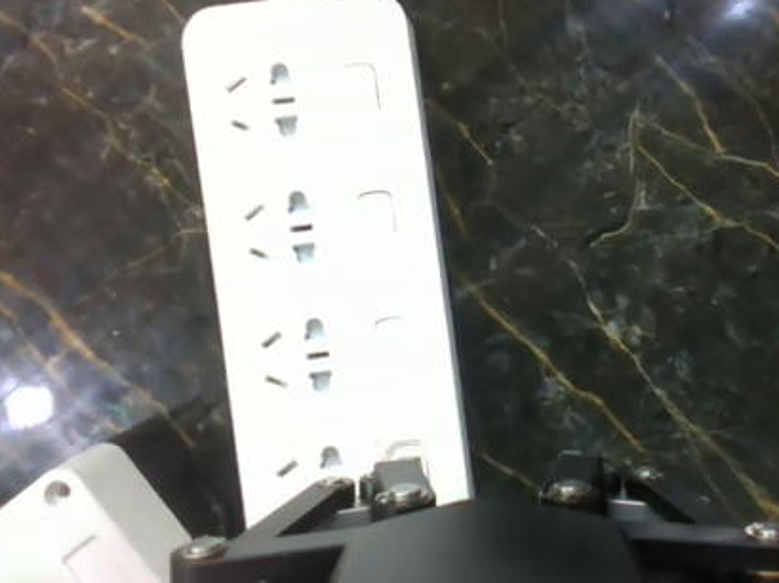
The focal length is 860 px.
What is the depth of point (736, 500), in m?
0.306
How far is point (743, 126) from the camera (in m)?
0.305
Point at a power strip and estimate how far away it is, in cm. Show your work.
Pixel: (299, 60)
Opposite edges: (213, 268), (436, 238)
Apparent span = √((436 − 213)² + (268 − 238)²) = 225 px
Physical span ≈ 7.2 cm
Distance = focal length × physical span ÷ apparent span = 860 × 7.2 ÷ 225 = 27.5 cm
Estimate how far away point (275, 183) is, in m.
0.276
